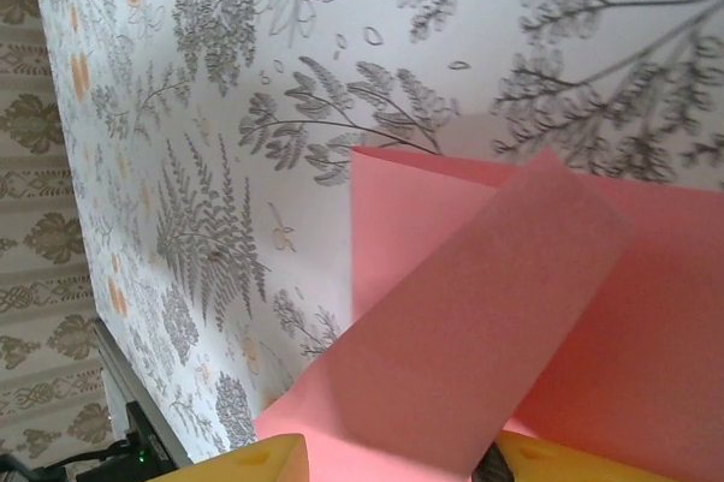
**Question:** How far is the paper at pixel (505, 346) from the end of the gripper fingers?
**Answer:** I estimate 0.032 m.

